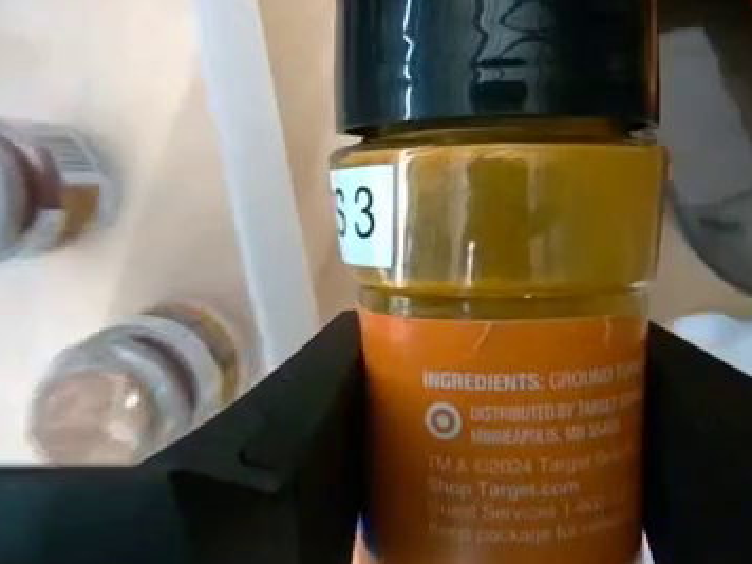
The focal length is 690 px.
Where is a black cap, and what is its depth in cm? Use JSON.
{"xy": [499, 36], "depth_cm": 7.7}
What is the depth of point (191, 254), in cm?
22.4
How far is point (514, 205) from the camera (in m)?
0.08
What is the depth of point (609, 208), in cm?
7.8
